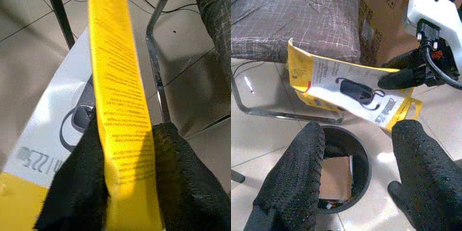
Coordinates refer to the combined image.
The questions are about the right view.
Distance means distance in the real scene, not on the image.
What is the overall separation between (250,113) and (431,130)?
0.812m

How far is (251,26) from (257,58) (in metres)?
0.090

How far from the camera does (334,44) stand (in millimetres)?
531

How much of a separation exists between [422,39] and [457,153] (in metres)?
0.839

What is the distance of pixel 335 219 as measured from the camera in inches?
27.05

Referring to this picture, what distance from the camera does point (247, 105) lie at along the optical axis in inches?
34.15

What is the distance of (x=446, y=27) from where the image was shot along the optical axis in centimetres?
17.3

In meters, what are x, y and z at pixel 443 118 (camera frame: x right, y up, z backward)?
(0.454, -0.017, -0.932)

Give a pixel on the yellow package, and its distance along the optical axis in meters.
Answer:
[348, 91], 0.278 meters

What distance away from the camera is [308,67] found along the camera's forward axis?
26.9cm

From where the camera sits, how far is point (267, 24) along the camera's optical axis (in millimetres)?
549

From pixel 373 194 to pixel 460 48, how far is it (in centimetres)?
65.9

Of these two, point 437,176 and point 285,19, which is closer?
point 437,176

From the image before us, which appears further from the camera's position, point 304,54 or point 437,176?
point 304,54

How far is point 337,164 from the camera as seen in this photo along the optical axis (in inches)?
27.20

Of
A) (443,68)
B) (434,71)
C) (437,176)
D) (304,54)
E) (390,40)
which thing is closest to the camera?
(437,176)

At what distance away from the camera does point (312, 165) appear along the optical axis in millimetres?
71

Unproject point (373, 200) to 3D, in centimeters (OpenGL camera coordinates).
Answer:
(9.8, -31.5, -72.7)
